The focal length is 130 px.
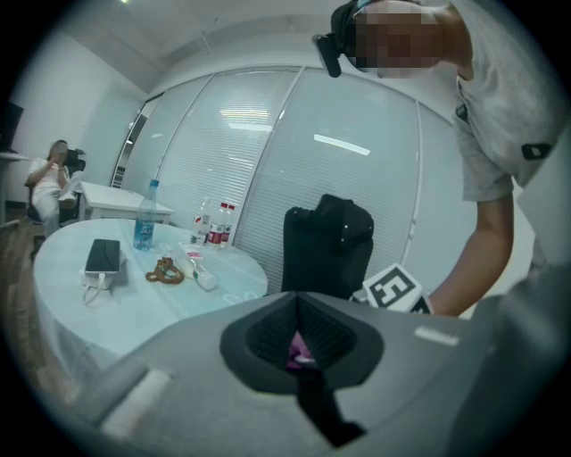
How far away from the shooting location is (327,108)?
0.809 metres

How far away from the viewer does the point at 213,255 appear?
52.6cm

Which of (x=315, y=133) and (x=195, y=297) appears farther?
(x=315, y=133)

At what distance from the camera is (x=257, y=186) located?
861 mm

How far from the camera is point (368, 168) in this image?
30.41 inches

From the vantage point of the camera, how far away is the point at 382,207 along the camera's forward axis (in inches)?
30.01

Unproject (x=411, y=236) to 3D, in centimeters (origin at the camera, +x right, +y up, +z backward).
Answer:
(80.3, -6.1, -70.2)

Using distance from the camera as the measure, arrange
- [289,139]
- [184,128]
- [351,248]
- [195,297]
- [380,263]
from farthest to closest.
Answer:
[184,128], [289,139], [380,263], [351,248], [195,297]

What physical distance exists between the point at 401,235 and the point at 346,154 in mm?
650

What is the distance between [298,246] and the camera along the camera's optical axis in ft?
1.931

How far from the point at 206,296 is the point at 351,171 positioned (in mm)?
947

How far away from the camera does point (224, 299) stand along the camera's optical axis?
11.58 inches

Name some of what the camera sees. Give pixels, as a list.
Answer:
- person (56, 174)

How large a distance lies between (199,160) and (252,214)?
694 millimetres

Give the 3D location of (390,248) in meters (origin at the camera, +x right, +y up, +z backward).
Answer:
(0.659, -0.142, -0.752)

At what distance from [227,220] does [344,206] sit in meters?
0.593

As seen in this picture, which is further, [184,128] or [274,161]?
[184,128]

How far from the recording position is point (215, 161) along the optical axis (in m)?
0.907
